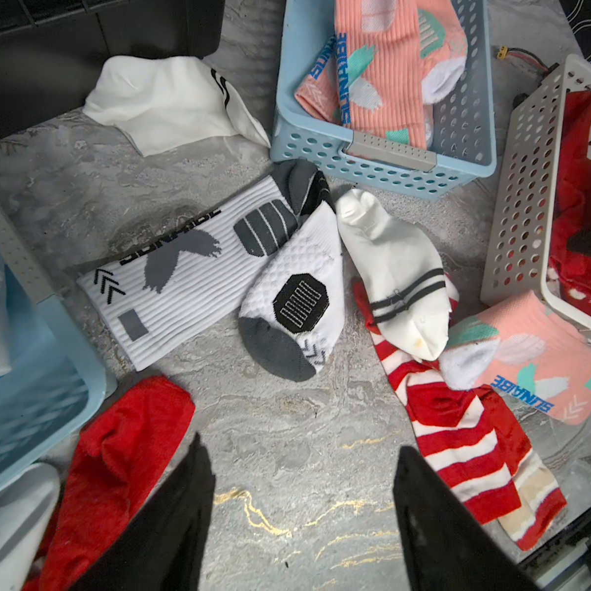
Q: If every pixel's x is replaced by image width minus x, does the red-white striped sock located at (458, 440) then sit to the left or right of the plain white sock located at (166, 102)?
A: left
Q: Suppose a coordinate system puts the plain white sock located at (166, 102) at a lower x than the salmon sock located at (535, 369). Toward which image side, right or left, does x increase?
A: right
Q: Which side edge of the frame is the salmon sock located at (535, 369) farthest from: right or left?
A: left
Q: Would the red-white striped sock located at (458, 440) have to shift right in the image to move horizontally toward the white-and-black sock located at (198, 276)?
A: no
